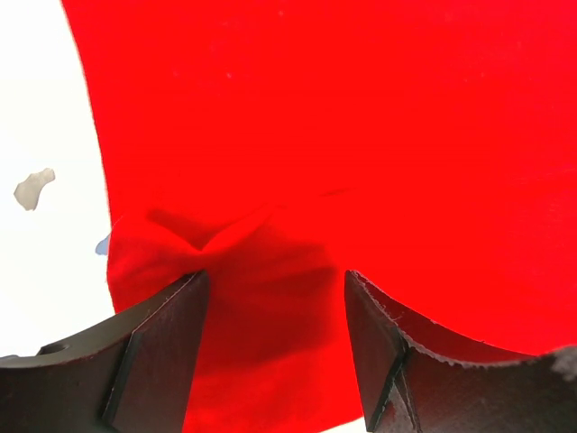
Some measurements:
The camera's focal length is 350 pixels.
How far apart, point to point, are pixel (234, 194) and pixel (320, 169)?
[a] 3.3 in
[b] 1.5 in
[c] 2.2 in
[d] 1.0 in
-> [b]
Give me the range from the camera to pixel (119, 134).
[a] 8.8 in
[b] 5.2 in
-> [b]
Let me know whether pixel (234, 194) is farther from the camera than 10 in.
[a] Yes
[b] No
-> [b]
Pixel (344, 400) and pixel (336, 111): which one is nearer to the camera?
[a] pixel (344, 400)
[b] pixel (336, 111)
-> [b]
